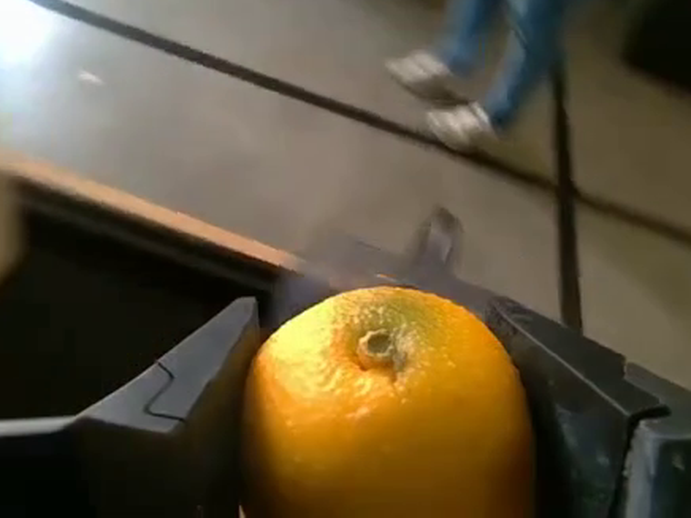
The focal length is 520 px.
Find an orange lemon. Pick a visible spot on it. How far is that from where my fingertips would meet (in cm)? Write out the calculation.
Where the fingertips would meet: pixel (388, 322), depth ~ 10.9 cm
Orange lemon: pixel (389, 404), depth ~ 7.0 cm
Ahead = object depth - fingertip depth = 7.0 - 10.9 = -3.9 cm
Right of the fingertips ~ -0.4 cm
Down from the fingertips ~ 0.5 cm
Distance = sqrt(ahead**2 + right**2 + down**2) = sqrt((-3.9)**2 + (-0.4)**2 + 0.5**2) = 4.0 cm
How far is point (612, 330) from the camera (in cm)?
153.2
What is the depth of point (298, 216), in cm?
146.9
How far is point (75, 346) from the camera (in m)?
0.25
